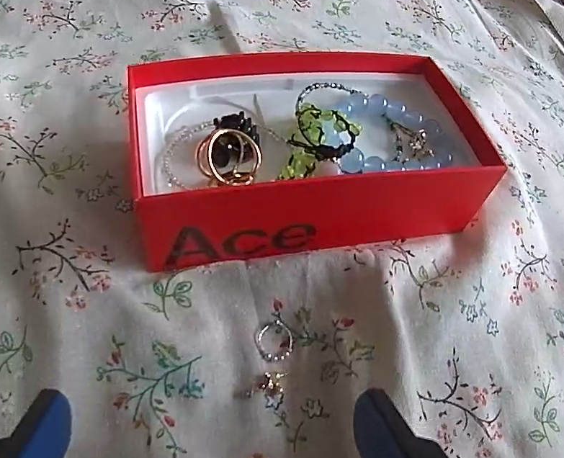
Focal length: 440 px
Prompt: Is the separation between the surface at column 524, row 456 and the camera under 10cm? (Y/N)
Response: N

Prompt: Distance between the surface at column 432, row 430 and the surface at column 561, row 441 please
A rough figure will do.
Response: 8cm

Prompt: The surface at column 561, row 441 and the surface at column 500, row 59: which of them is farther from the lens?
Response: the surface at column 500, row 59

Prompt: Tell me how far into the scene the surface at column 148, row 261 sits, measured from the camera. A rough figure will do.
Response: 21cm

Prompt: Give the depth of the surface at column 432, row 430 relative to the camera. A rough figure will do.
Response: 18cm

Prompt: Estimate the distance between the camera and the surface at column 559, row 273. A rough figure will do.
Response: 25cm

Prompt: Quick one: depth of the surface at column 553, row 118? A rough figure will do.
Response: 36cm

